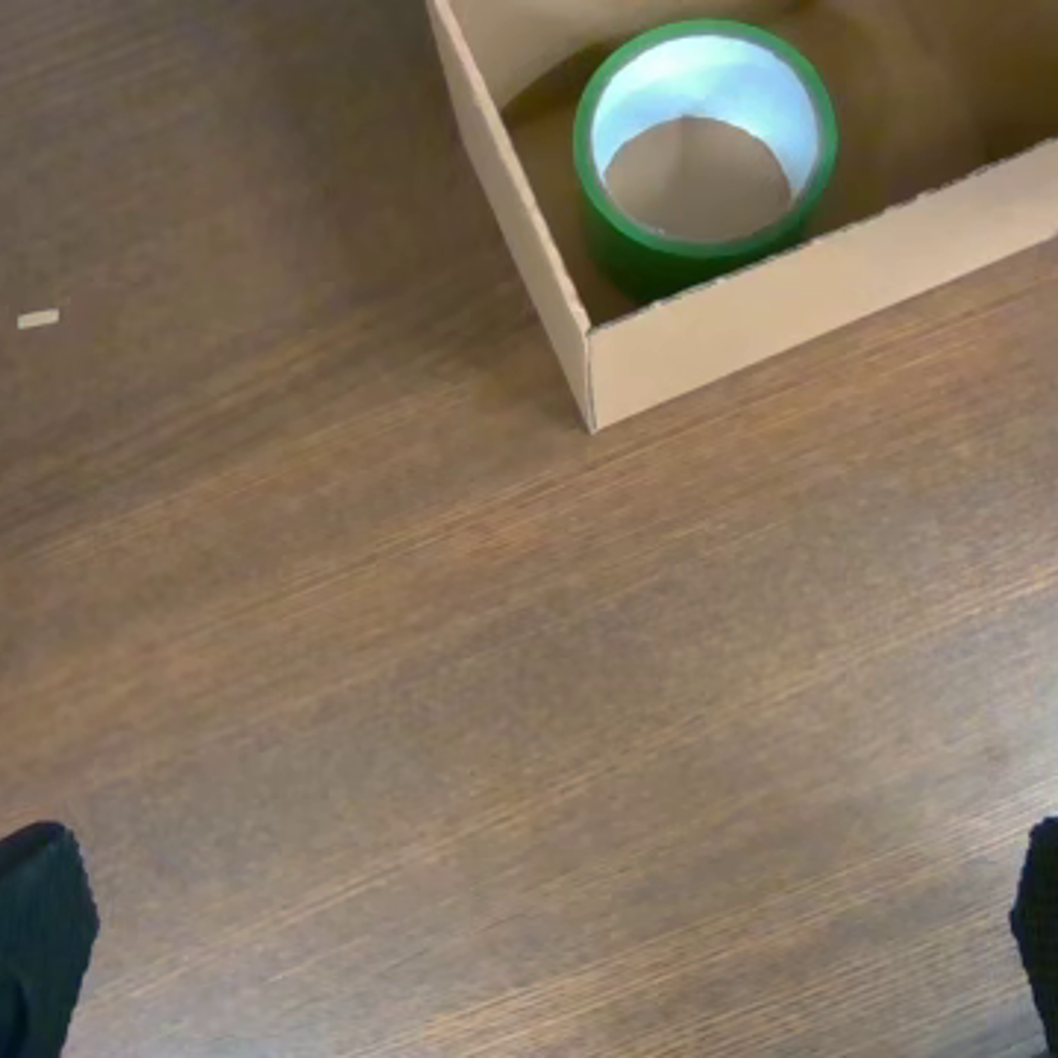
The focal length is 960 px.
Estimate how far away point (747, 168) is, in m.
0.376
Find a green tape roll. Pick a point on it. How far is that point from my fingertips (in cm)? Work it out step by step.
Where the fingertips would meet: at (559, 869), depth ≈ 9.5 cm
Green tape roll: at (703, 69), depth ≈ 34.6 cm
Forward = object depth − fingertip depth = 34.6 − 9.5 = 25.1 cm
Right of the fingertips ≈ 5.0 cm
Down from the fingertips ≈ -20.2 cm
Straight-line distance = √(forward² + right² + down²) = √(25.1² + 5.0² + (-20.2)²) = 32.6 cm
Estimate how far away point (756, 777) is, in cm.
33.9
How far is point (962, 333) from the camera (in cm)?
36.1
